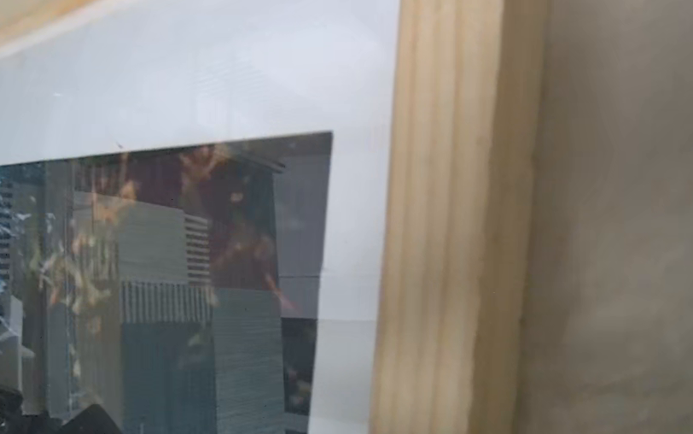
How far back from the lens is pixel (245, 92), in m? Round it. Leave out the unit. 0.15
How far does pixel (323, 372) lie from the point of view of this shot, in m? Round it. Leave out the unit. 0.13
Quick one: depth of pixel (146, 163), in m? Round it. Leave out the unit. 0.17
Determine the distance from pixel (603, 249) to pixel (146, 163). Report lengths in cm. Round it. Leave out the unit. 13
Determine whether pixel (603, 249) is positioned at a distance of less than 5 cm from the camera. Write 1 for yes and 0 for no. 0
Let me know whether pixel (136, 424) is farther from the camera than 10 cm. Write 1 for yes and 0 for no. 1
